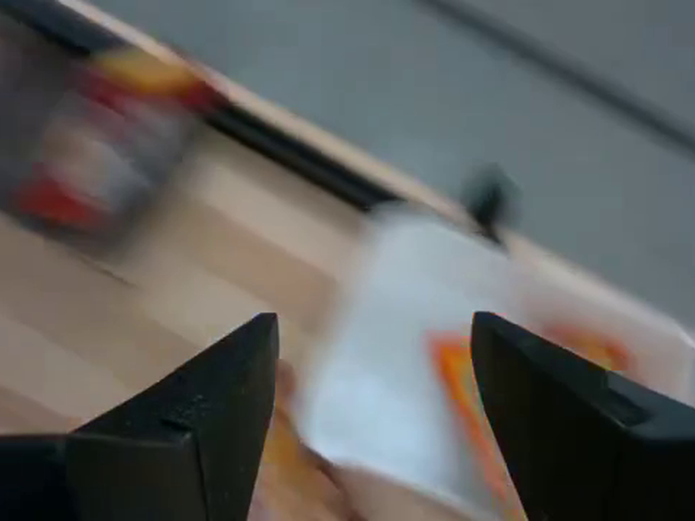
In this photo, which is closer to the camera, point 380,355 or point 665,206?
point 380,355

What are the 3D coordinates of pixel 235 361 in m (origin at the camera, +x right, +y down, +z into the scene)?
(-0.019, 0.017, 0.079)

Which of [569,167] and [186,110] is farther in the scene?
[569,167]

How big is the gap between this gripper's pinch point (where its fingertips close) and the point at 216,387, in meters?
0.049

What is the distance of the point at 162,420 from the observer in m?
0.061

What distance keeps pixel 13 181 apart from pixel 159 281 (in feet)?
0.424

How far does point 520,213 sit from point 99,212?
1.168 m

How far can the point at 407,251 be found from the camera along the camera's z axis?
0.342 metres

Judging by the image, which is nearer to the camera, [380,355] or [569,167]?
[380,355]

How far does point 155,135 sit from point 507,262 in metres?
0.245

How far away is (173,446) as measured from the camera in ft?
0.173

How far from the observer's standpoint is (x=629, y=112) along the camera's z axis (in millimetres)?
1383

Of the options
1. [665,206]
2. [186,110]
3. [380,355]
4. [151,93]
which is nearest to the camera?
[151,93]

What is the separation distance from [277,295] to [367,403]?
9.4 centimetres

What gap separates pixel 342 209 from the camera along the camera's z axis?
0.351 metres

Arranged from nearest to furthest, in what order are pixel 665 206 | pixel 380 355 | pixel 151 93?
pixel 151 93 < pixel 380 355 < pixel 665 206

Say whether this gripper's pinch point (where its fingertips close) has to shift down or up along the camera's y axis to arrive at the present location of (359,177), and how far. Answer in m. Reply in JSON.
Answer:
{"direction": "up", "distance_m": 0.079}

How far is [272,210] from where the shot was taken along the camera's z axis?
34.5 centimetres

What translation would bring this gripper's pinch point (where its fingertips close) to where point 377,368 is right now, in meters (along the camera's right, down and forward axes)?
(0.010, 0.054, 0.208)

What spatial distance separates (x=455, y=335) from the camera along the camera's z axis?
0.328 metres

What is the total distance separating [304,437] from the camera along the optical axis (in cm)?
30.2

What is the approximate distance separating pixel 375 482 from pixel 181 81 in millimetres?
264

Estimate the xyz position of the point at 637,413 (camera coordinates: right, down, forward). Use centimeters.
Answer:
(3.9, 2.1, 6.4)

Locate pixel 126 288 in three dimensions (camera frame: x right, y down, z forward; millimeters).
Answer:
(-150, 19, 318)

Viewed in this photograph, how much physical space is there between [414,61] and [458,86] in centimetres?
14.4

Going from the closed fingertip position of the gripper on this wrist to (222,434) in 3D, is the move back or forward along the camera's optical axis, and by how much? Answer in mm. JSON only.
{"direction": "back", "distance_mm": 43}

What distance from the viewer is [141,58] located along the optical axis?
0.242 metres
